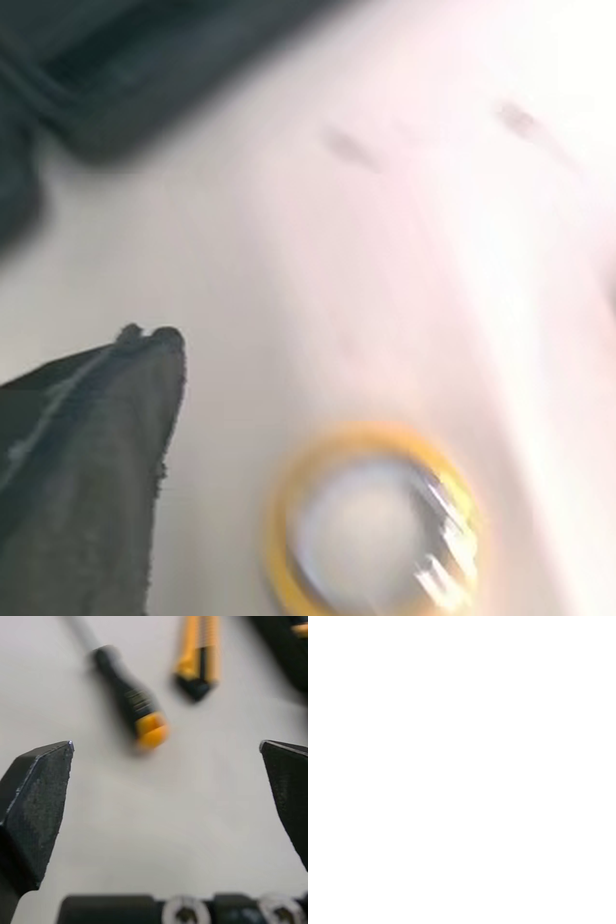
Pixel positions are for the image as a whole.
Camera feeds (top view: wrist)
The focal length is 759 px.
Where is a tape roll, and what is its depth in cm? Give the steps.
Pixel: (372, 538)
Opposite edges: (265, 538), (480, 538)
Apparent size = 480 - 265 = 215 px
Actual size ~ 4.7 cm
Distance from the camera = focal length * actual size / apparent size = 759 * 4.7 / 215 = 16.6 cm
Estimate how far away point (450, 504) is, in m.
0.172
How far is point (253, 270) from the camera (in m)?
0.199
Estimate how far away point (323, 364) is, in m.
0.188
